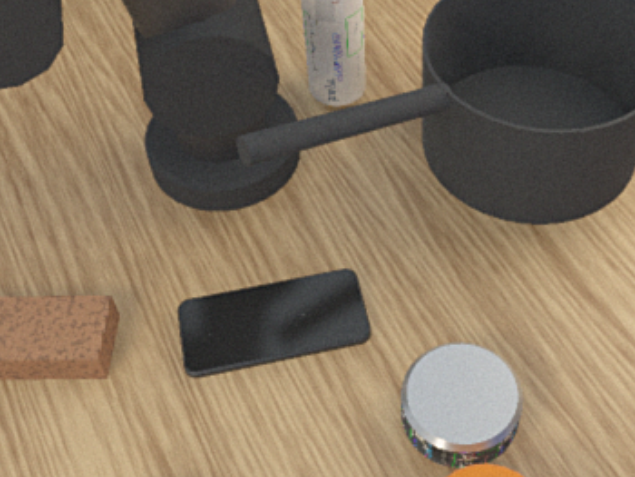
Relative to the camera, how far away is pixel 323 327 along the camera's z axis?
0.708 m

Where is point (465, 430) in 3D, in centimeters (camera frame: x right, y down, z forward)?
(10.0, 13.0, 62.0)

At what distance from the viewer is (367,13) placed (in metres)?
0.938

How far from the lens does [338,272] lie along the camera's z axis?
29.03 inches

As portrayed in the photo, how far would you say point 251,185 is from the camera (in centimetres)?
77.1

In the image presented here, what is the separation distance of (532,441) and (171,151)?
37.8 cm

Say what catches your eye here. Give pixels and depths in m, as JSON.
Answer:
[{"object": "phone", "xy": [273, 323], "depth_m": 0.713}, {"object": "can", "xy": [461, 405], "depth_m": 0.631}]

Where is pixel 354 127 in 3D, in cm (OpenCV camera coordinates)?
(2.7, -8.1, 67.4)

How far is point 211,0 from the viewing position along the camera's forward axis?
0.661 m

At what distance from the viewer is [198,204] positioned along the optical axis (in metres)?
0.784

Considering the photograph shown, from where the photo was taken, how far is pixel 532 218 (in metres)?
0.757

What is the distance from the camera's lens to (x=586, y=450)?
0.641 meters
